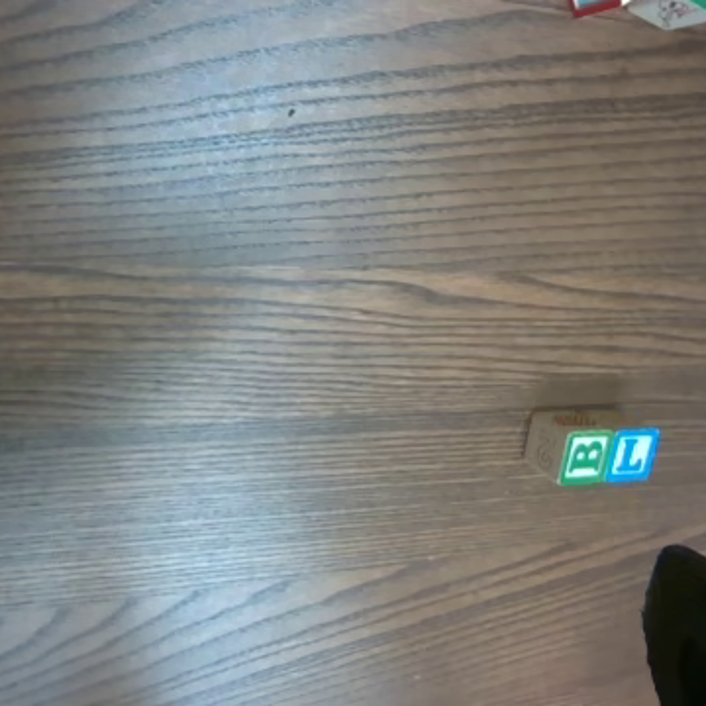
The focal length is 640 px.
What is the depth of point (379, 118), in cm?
27.8
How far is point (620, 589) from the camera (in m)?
0.414
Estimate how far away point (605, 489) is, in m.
0.384
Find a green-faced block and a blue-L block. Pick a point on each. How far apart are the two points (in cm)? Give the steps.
Green-faced block: at (589, 442), depth ≈ 32.5 cm
Blue-L block: at (638, 442), depth ≈ 33.2 cm
Gap across the image ≈ 2.9 cm
Depth gap = 33.2 − 32.5 = 0.7 cm
Straight-line distance = √(gap across the image² + depth gap²) = √(2.9² + 0.7²) = 3.0 cm
